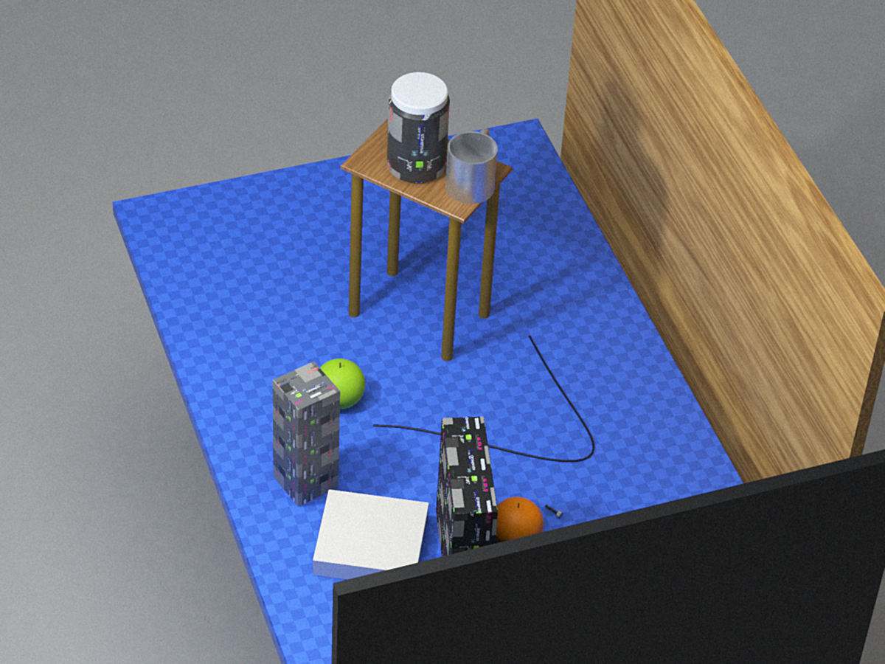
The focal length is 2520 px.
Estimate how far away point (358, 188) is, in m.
3.763
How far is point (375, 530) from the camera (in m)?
3.608
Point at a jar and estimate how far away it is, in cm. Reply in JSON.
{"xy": [417, 128], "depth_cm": 363.5}
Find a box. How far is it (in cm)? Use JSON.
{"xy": [368, 534], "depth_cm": 360.3}
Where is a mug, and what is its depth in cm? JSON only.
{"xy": [471, 167], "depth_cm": 364.2}
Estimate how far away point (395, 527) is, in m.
3.614
